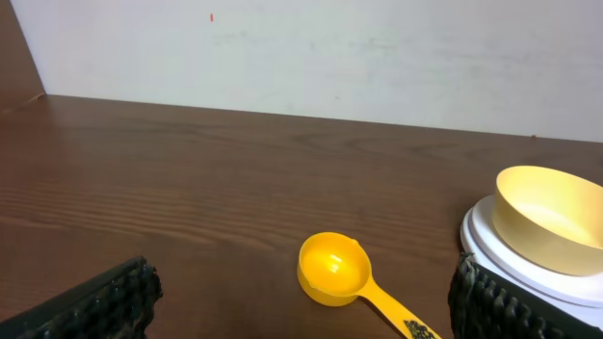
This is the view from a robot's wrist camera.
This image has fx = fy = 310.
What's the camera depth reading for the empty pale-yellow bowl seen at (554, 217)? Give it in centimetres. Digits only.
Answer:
32
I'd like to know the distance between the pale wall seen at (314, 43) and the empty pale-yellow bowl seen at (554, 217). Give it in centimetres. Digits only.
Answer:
42
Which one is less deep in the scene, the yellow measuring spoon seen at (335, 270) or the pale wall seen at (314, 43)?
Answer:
yellow measuring spoon
